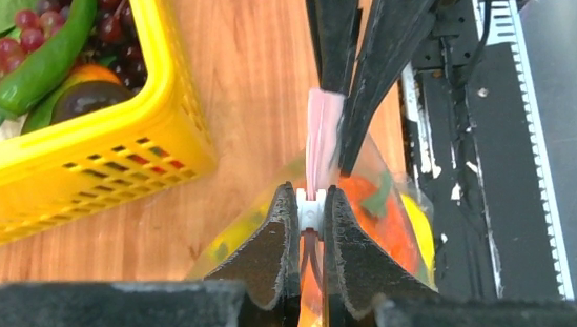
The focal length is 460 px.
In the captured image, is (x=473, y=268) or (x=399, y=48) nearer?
(x=399, y=48)

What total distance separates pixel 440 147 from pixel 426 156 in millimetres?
17

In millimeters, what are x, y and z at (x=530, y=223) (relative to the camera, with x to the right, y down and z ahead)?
(224, 56, 407)

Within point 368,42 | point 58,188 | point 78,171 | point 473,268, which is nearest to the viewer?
point 368,42

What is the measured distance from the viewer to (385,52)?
0.135 meters

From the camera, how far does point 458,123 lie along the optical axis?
437mm

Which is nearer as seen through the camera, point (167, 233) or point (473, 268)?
point (473, 268)

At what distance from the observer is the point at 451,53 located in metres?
0.444

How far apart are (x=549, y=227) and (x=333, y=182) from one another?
347mm

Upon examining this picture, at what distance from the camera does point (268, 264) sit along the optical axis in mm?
86

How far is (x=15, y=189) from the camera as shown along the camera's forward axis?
0.288 m

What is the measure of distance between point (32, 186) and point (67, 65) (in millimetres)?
108

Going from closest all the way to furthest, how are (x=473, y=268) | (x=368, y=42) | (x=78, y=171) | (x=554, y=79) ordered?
(x=368, y=42) < (x=78, y=171) < (x=473, y=268) < (x=554, y=79)

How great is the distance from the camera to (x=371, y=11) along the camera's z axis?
0.133m

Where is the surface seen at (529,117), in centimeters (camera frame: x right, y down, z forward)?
(23.7, -4.5, 43.0)

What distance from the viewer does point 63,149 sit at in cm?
21.3

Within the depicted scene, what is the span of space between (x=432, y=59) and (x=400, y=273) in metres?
0.408

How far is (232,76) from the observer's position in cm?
47.3

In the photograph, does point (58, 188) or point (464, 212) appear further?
point (464, 212)

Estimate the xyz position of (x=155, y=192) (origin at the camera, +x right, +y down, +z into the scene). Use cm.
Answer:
(-12.9, 2.8, 45.4)

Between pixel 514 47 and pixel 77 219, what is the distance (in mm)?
469

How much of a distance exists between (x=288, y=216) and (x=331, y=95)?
0.046 meters

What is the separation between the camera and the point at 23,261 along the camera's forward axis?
45.2 cm
